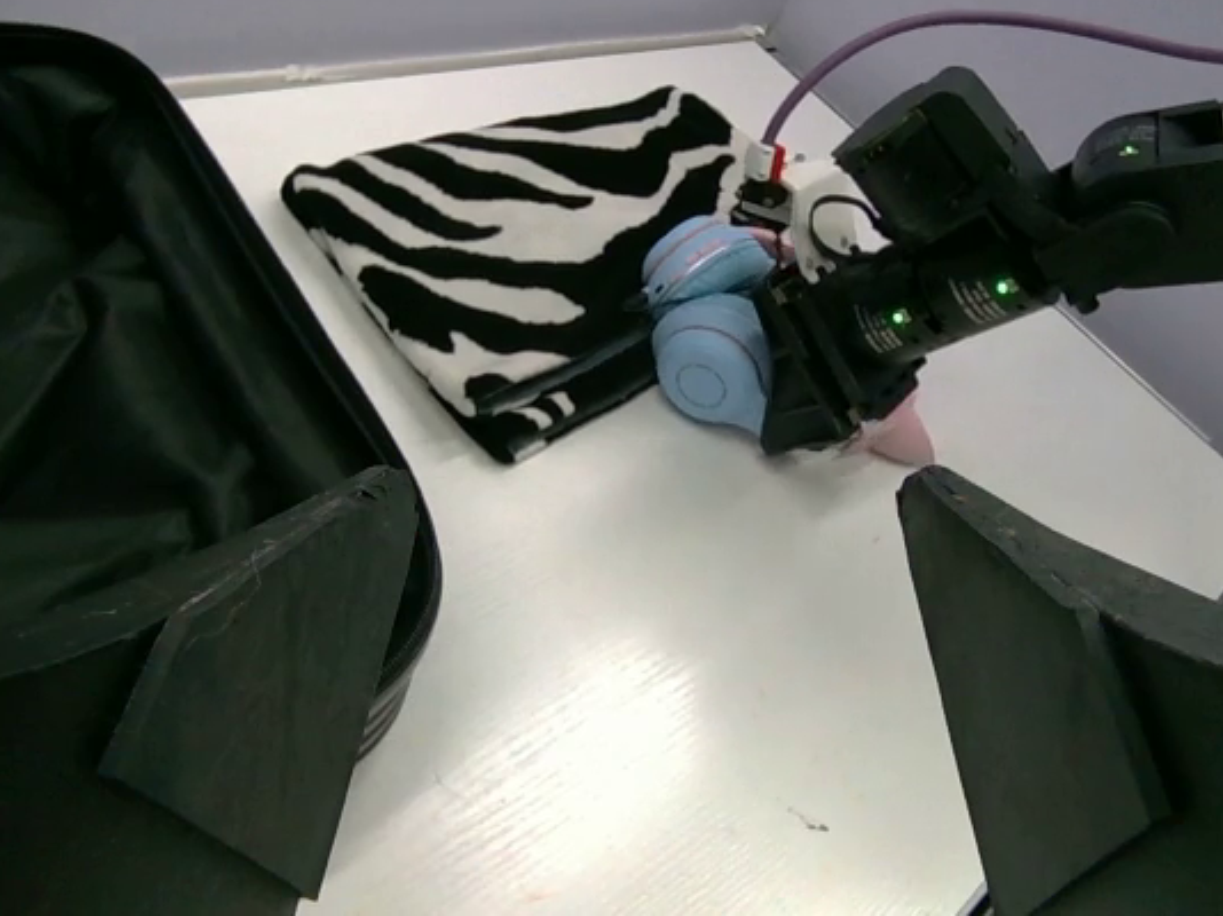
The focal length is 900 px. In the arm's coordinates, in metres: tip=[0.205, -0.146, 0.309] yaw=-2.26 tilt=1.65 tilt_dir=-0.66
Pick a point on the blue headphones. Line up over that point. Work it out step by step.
Blue headphones: pixel (708, 356)
Spot straight below the gripper: below the image
Error right in the image ≈ 0.095 m
Error up in the image ≈ 0.289 m
Image right, in the arm's axes = (cos(yaw), sin(yaw)) = (cos(-2.26), sin(-2.26)) = (-0.636, -0.772)
Image up, in the arm's axes = (-sin(yaw), cos(yaw)) = (0.772, -0.636)
Move = error right * image right + error up * image up = 0.095 * (-0.636, -0.772) + 0.289 * (0.772, -0.636) = (0.163, -0.257) m
New position = tip + move = (0.205, -0.146) + (0.163, -0.257) = (0.368, -0.403) m
Length of the move = sqrt(0.163^2 + (-0.257)^2) = 0.304 m
Lined up to begin with (within 0.02 m)? 0.304 >= 0.02, so no
